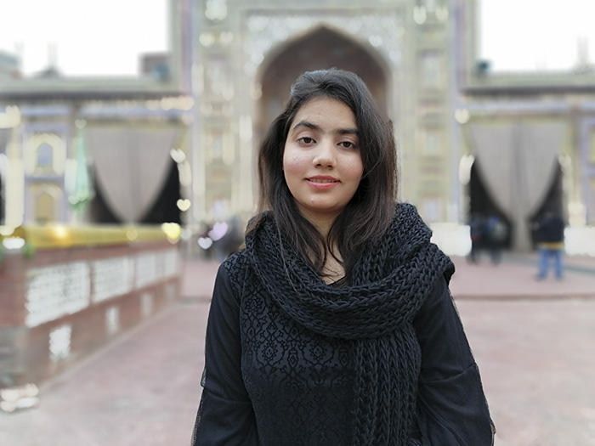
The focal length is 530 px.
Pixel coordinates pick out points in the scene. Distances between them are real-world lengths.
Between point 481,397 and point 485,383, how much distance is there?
9.47ft

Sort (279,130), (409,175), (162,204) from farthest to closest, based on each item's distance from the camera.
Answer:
1. (162,204)
2. (409,175)
3. (279,130)

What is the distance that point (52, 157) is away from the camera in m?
14.9

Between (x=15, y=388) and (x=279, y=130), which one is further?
(x=15, y=388)

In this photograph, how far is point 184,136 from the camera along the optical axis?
14812 mm

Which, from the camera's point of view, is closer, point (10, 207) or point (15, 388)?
point (15, 388)

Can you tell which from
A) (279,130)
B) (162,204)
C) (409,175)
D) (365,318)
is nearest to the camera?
(365,318)

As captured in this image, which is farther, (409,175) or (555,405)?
(409,175)

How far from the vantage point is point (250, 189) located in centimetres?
1487

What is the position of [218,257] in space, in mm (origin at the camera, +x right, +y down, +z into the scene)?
(-2112, 936, 14219)

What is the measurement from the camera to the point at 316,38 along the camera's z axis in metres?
15.7

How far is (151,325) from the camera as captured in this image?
576 centimetres

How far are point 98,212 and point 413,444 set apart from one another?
16.5m

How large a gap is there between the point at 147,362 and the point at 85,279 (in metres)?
0.89

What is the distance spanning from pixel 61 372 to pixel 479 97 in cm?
1376

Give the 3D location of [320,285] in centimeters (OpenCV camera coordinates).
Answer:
(4, 11, 92)

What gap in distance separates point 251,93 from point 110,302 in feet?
35.1

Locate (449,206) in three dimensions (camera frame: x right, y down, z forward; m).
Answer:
(4.19, -0.45, 14.61)

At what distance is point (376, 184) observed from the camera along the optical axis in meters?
1.03

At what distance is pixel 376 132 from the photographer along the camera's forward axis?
3.24 ft

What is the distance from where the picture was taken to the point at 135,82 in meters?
15.0

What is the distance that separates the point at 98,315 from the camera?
4637 millimetres

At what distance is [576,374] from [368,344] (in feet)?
11.7
